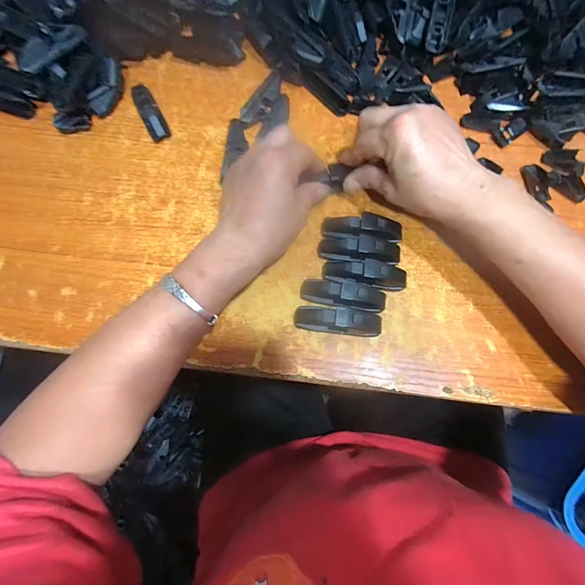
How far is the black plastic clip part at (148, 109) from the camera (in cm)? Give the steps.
Edge pixels: (135, 85), (163, 140)
Physical size: about 6.6 cm
Size in pixels = sqrt((163 - 135)^2 + (140 - 85)^2) = 62 px
Focal length: about 330 px
Distance from the camera = focal length * physical size / size in pixels = 330 * 6.6 / 62 = 35.1 cm
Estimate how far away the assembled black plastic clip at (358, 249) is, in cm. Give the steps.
Edge pixels: (318, 245), (400, 250)
Physical size: about 7.6 cm
Size in pixels = sqrt((400 - 318)^2 + (250 - 245)^2) = 82 px
Distance from the camera = focal length * physical size / size in pixels = 330 * 7.6 / 82 = 30.6 cm
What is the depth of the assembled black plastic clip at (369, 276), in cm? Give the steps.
Edge pixels: (323, 264), (406, 280)
Physical size: about 7.7 cm
Size in pixels = sqrt((406 - 323)^2 + (280 - 264)^2) = 85 px
Distance from the camera = focal length * physical size / size in pixels = 330 * 7.7 / 85 = 29.9 cm
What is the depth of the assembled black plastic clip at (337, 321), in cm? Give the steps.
Edge pixels: (294, 315), (381, 325)
Physical size: about 7.7 cm
Size in pixels = sqrt((381 - 294)^2 + (325 - 315)^2) = 88 px
Distance from the camera = focal length * physical size / size in pixels = 330 * 7.7 / 88 = 28.9 cm
